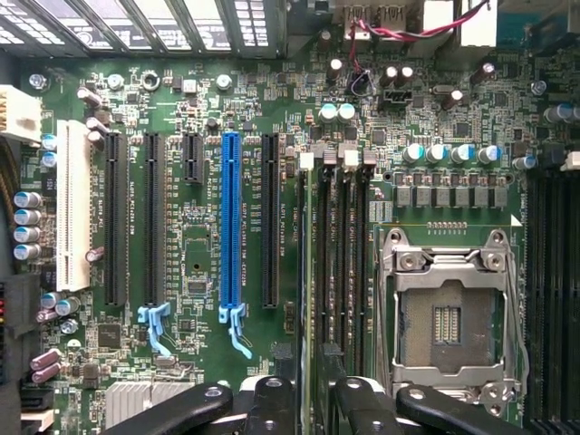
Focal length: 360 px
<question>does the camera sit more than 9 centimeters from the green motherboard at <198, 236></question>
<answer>yes</answer>
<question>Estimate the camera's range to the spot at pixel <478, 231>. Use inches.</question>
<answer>7.6 inches</answer>
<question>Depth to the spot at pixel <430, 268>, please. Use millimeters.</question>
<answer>185 millimeters</answer>
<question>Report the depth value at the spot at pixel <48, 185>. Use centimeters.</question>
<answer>18.6 centimeters</answer>
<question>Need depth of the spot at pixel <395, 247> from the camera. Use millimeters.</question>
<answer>191 millimeters</answer>
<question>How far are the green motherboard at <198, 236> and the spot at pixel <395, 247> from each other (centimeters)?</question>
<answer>10.6 centimeters</answer>
